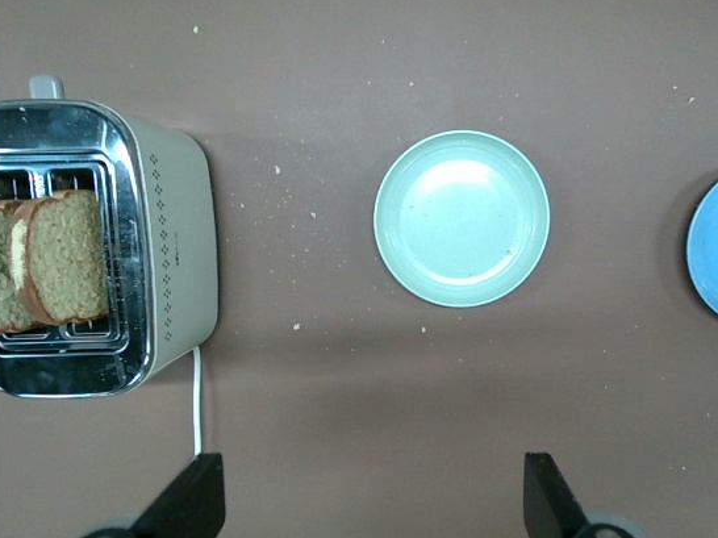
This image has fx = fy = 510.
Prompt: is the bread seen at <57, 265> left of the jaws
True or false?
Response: True

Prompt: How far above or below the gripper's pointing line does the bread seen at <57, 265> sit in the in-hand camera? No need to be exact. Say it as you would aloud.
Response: Up forty-seven millimetres

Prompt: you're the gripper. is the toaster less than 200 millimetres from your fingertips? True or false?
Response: False

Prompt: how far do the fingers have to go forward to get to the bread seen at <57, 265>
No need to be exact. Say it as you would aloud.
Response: Two hundred thirty-five millimetres

